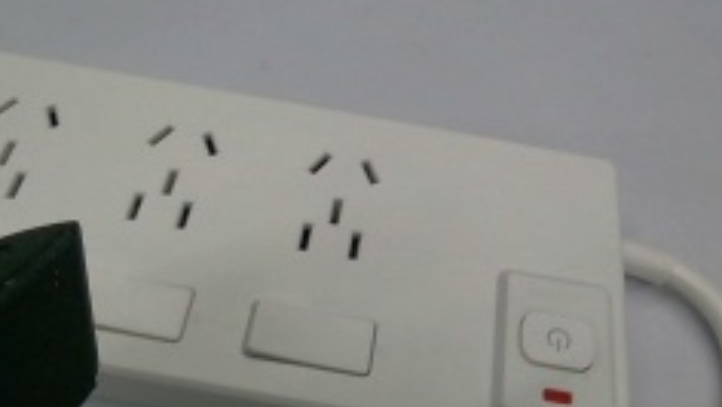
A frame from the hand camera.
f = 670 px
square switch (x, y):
(555, 341)
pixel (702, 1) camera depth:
27.1 centimetres
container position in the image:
Not in view
